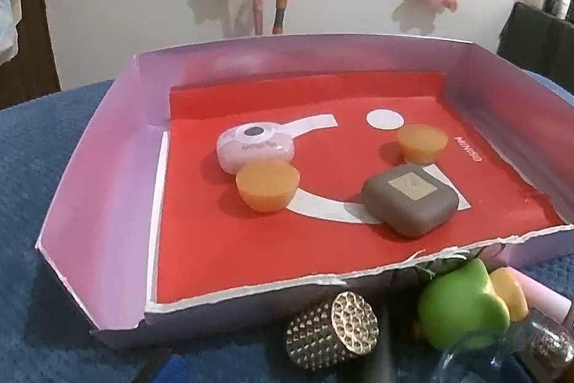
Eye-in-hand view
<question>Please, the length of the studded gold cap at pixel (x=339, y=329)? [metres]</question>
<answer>Probably 0.037 metres.</answer>
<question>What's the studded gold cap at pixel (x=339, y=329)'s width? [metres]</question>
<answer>Somewhere near 0.023 metres.</answer>
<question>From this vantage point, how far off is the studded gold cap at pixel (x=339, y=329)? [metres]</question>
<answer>That's 0.134 metres.</answer>
